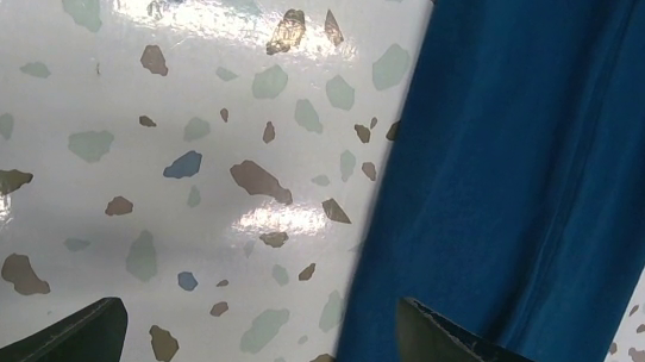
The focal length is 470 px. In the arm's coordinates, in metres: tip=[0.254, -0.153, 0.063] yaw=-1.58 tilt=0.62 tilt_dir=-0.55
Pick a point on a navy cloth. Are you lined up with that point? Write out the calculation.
Navy cloth: at (515, 219)
Where the gripper would land if lowered vertically: (217, 249)
Offset right in the image: about 0.158 m
Offset up in the image: about 0.000 m
Image right, in the arm's axes = (cos(yaw), sin(yaw)) = (cos(-1.58), sin(-1.58)) = (-0.009, -1.000)
Image up, in the arm's axes = (-sin(yaw), cos(yaw)) = (1.000, -0.009)
Move = offset right * image right + offset up * image up = 0.158 * (-0.009, -1.000) + 0.000 * (1.000, -0.009) = (-0.001, -0.158) m
New position = tip + move = (0.254, -0.153) + (-0.001, -0.158) = (0.253, -0.311) m
Length of the move = sqrt((-0.001)^2 + (-0.158)^2) = 0.158 m
Lined up (within 0.02 m)? 0.158 >= 0.02, so no
